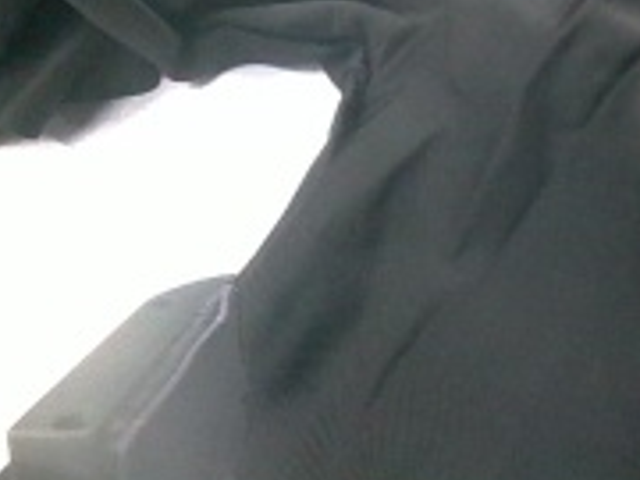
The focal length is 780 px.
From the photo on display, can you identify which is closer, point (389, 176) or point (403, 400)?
point (403, 400)

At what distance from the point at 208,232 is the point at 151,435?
12.8 centimetres

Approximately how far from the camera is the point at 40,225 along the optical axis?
21.0 cm

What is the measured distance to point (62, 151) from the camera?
0.738ft

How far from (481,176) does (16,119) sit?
129mm

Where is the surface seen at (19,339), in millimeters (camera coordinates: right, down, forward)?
(-67, 23, 189)

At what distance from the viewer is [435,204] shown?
0.179m

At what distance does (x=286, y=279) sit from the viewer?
6.99 inches

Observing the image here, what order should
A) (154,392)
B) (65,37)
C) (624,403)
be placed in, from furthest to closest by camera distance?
1. (65,37)
2. (624,403)
3. (154,392)

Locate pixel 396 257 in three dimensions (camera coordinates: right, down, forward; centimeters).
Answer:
(1.8, 0.4, 17.4)

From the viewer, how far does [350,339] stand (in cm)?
16.4

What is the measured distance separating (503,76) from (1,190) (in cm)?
13.6

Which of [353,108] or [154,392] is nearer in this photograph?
[154,392]

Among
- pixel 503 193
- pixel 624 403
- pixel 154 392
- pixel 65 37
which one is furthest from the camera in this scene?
pixel 65 37

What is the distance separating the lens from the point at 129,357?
3.06 inches

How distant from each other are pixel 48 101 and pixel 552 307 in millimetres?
151

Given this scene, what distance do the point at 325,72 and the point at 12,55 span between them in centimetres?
8.5

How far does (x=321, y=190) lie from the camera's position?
19.1cm

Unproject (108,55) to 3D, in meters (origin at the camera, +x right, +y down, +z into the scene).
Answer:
(-0.057, -0.051, 0.229)

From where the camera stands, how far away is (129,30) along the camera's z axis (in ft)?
0.717

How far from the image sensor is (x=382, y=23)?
0.214m

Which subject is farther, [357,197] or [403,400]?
[357,197]
